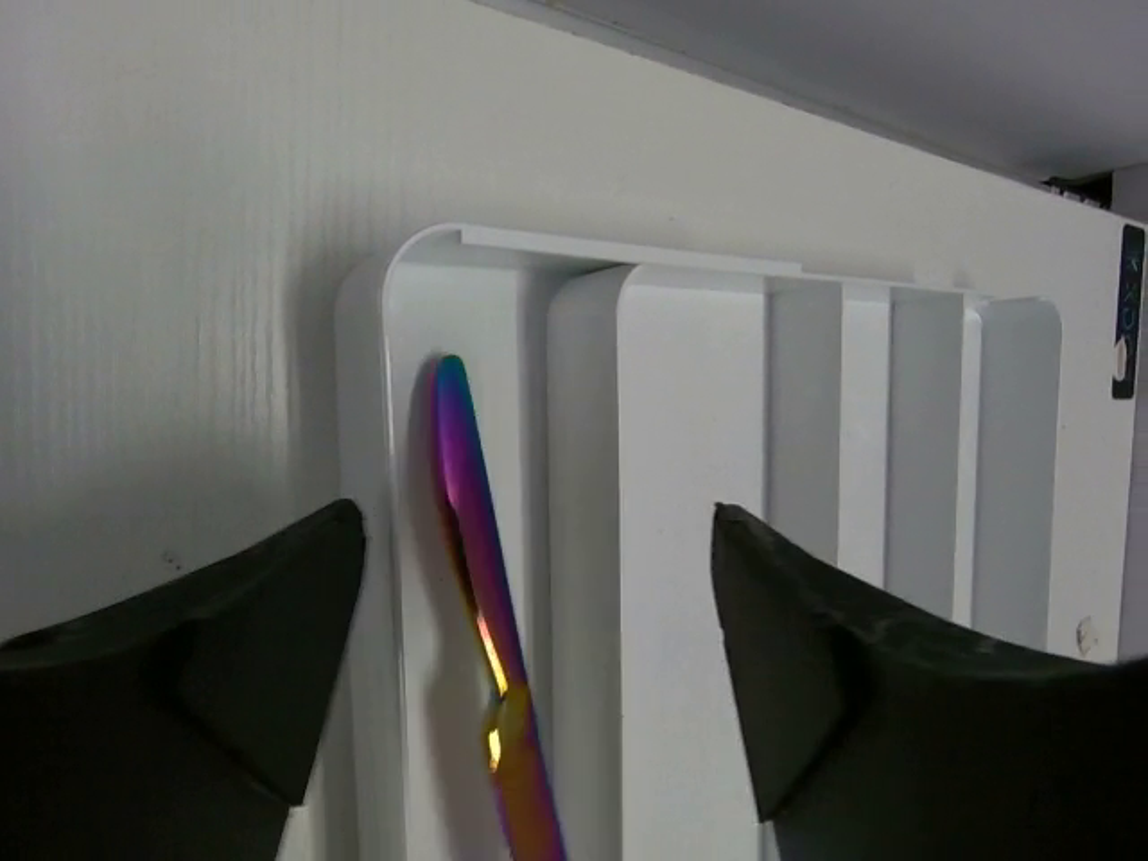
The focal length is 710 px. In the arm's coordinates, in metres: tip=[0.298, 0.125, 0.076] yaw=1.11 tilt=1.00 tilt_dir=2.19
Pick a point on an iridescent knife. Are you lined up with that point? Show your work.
Iridescent knife: at (515, 763)
Where the gripper would land if lowered straight down: (417, 488)
Error right in the image ≈ 0.027 m
Error up in the image ≈ -0.085 m
Image right, in the arm's axes = (cos(yaw), sin(yaw)) = (cos(1.11), sin(1.11)) = (0.445, 0.896)
Image up, in the arm's axes = (-sin(yaw), cos(yaw)) = (-0.896, 0.445)
Move = error right × image right + error up × image up = 0.027 × (0.445, 0.896) + (-0.085) × (-0.896, 0.445) = (0.088, -0.014) m
Goal = tip + move = (0.298, 0.125) + (0.088, -0.014) = (0.386, 0.111) m
Distance to move = √(0.088² + (-0.014)²) = 0.089 m
Lined up (within 0.02 m)? 0.089 ≥ 0.02, so no
